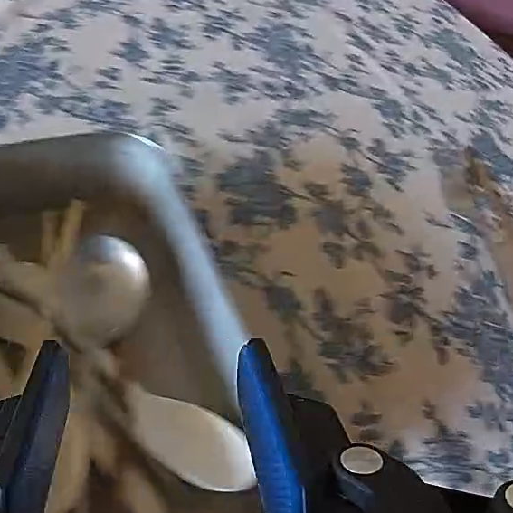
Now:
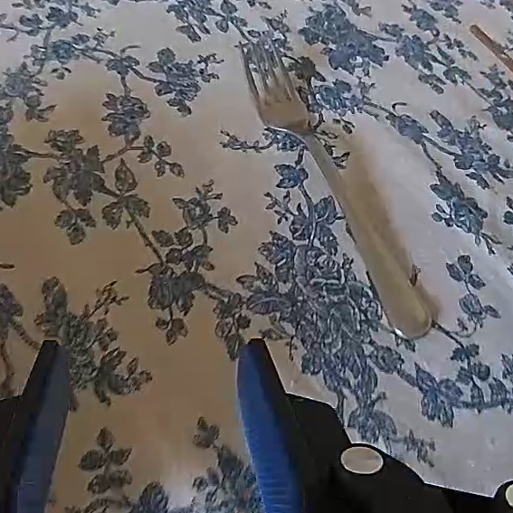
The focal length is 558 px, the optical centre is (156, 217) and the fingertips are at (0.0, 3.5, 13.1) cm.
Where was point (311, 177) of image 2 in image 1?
[481, 254]
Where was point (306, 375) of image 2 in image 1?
[483, 382]
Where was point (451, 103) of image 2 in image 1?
out of view
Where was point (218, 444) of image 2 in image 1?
[436, 417]
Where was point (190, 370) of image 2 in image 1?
[416, 366]
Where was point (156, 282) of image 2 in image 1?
[391, 304]
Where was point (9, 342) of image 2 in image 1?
[296, 329]
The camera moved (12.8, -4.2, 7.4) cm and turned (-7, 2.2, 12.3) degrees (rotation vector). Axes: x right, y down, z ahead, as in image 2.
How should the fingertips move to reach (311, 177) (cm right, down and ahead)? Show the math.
Match in image 1: (481, 254)
Lens distortion: too large to triangulate
Depth by eye ≈ 26.4 cm
Right of the camera ≈ 7.6 cm
Down from the camera ≈ -1.9 cm
From the fingertips = (right, down, depth) − fingertips = (7.6, -1.9, 26.4) − (0.0, 3.5, 13.1) = (7.6, -5.4, 13.3) cm
Between the fingers? no
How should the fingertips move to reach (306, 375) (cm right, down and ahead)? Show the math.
Match in image 1: (483, 382)
Lens distortion: too large to triangulate
Depth by eye ≈ 20.6 cm
Right of the camera ≈ 5.9 cm
Down from the camera ≈ 6.2 cm
From the fingertips = (right, down, depth) − fingertips = (5.9, 6.2, 20.6) − (0.0, 3.5, 13.1) = (5.9, 2.7, 7.5) cm
Between the fingers? no
